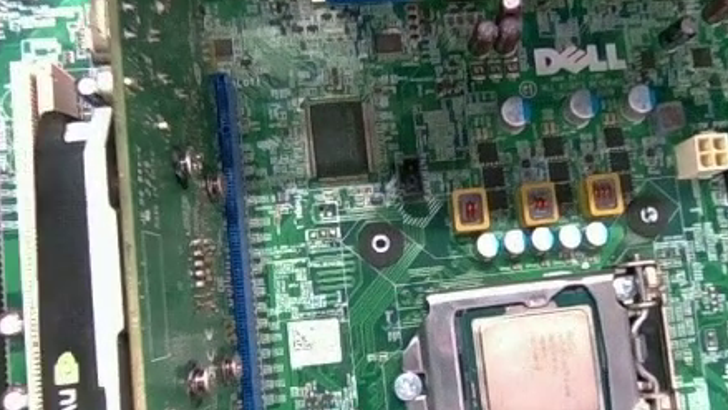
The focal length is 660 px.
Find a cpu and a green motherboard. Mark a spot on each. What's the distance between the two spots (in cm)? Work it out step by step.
Cpu: pixel (541, 374), depth: about 17.1 cm
Green motherboard: pixel (423, 178), depth: about 17.7 cm
Offset in the image plane: about 6.0 cm
Depth offset = 17.7 - 17.1 = 0.6 cm
Total distance = sqrt(offset in the image plane^2 + depth offset^2) = sqrt(6.0^2 + 0.6^2) = 6.0 cm
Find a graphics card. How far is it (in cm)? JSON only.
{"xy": [75, 377], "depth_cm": 9.7}
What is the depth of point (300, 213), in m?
0.173
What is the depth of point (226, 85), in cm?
16.5
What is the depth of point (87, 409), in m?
0.097
